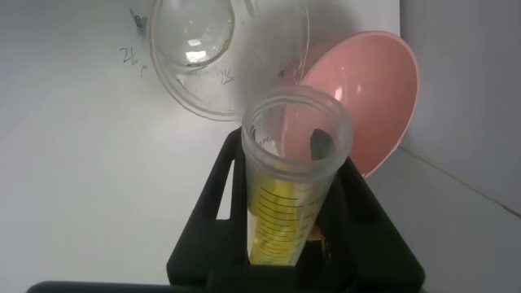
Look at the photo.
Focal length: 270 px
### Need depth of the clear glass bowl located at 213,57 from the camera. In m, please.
about 0.225 meters

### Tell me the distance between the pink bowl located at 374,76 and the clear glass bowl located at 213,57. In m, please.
about 0.159 meters

